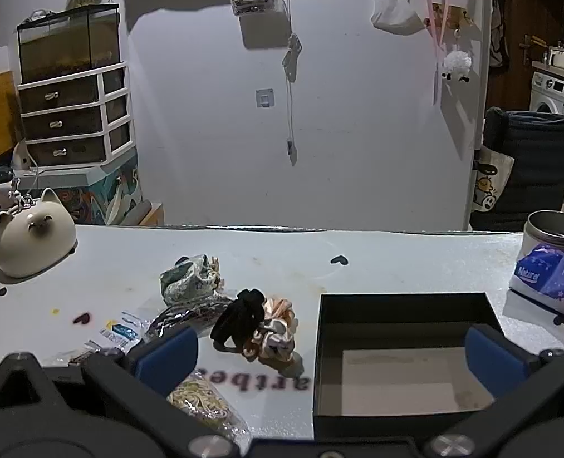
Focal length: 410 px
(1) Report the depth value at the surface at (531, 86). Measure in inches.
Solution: 105.2
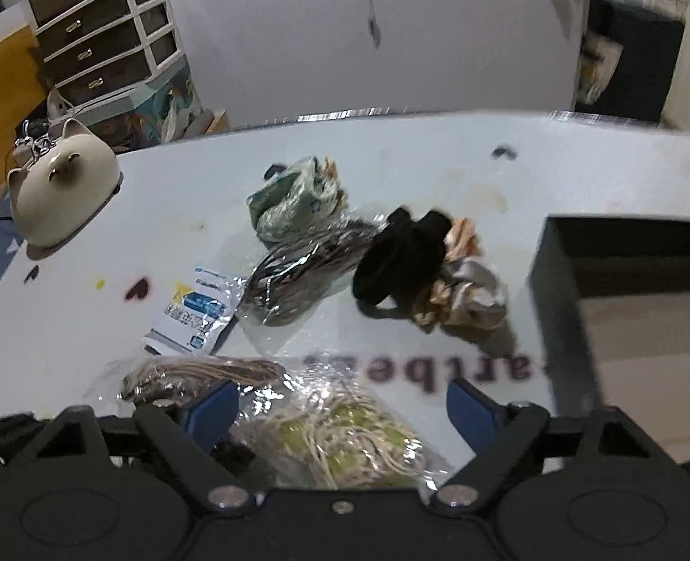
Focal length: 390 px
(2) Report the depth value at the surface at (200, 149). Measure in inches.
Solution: 19.7
